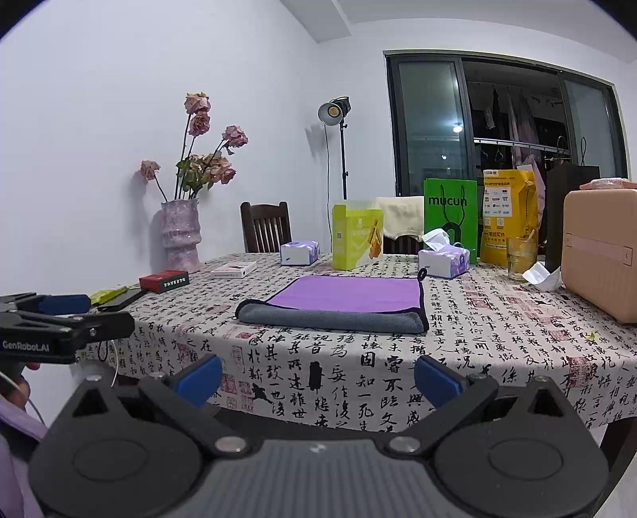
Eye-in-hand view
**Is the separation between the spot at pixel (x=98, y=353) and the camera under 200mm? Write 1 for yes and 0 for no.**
0

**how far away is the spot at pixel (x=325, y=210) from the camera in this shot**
About 2365mm

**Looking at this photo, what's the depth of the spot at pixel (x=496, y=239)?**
About 817mm

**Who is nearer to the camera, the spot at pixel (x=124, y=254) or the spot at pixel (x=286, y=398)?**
The spot at pixel (x=286, y=398)

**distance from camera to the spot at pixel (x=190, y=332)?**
About 437mm

